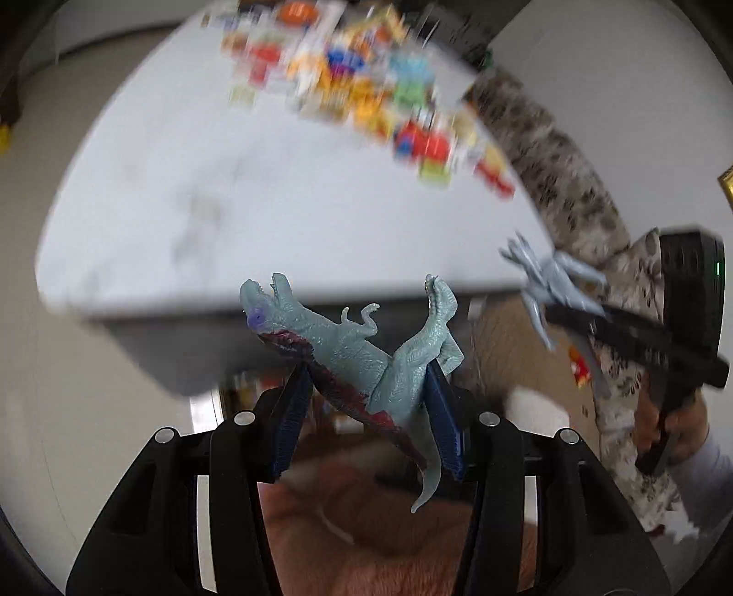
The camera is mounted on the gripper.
Question: Camera-wise, the grey-green toy dinosaur near <353, 353> or the white table near <229, 206>, which is closer?
Answer: the grey-green toy dinosaur

Question: Camera-wise, the surface at <441, 453> or the floral sofa near <573, 184>, which is closer?
Answer: the surface at <441, 453>

Question: Camera-wise, the surface at <467, 273> or the surface at <314, 200>, which is closer?
Answer: the surface at <314, 200>

Question: Camera-wise, the surface at <605, 229> or the surface at <392, 188>, which is closer?
Answer: the surface at <392, 188>

